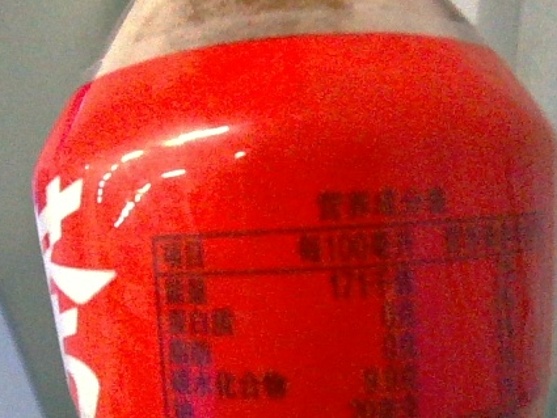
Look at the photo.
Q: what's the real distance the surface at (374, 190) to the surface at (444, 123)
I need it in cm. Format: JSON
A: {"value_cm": 1.2}
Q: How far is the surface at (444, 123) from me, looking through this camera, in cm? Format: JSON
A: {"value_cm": 6.1}
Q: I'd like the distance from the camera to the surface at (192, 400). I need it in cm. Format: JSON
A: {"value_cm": 5.6}
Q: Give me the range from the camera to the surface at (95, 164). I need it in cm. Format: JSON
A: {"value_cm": 6.1}
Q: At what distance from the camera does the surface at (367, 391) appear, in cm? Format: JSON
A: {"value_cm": 5.7}
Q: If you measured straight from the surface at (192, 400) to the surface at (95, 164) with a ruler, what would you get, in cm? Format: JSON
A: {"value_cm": 3.0}
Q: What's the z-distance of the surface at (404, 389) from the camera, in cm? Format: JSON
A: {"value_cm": 5.8}
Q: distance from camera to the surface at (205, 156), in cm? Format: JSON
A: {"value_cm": 5.7}
